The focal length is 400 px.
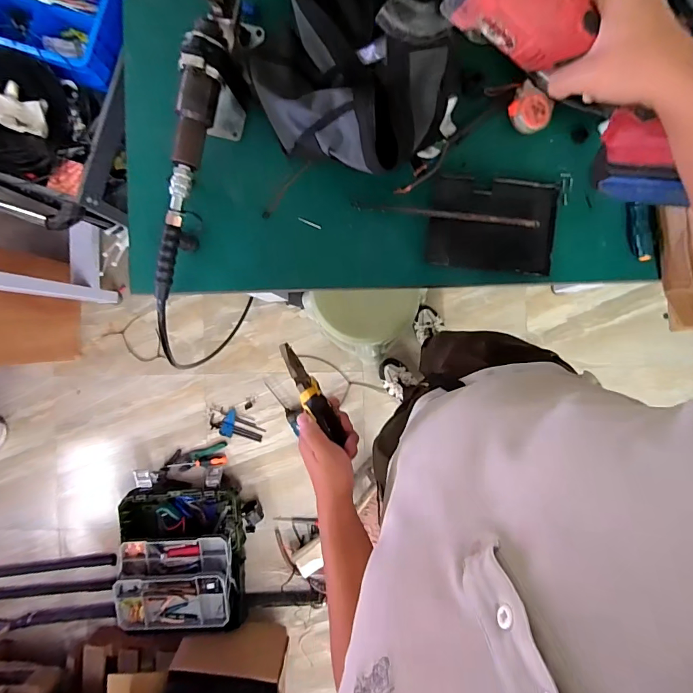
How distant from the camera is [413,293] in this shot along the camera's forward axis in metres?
1.073

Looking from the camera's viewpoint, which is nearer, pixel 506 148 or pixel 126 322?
pixel 506 148

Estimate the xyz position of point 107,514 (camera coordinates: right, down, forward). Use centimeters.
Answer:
(-95.5, 67.0, 161.5)

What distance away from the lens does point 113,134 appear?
85.1 centimetres

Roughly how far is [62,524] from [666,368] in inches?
90.82

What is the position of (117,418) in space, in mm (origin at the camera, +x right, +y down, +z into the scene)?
(-909, 283, 1601)

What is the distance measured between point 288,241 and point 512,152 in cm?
39.8

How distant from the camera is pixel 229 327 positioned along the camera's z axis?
5.065 ft

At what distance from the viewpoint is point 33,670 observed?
4.579 ft

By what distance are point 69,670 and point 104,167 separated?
1.689 m

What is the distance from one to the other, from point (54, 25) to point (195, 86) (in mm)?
537

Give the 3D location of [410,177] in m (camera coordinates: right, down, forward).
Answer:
(0.104, -0.278, 0.657)

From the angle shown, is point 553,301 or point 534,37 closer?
point 534,37

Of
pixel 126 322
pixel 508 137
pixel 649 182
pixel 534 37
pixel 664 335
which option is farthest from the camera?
pixel 126 322

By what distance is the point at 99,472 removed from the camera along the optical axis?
63.08 inches

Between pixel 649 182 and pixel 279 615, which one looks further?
pixel 279 615

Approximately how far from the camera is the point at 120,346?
1.562 metres

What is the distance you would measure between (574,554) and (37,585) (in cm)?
216.1

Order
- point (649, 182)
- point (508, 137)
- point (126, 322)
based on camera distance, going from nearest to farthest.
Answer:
point (649, 182), point (508, 137), point (126, 322)

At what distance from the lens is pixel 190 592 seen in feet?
4.448

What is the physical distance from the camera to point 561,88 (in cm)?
37.2

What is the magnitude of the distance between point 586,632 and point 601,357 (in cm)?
152.0

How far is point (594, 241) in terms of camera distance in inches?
25.58
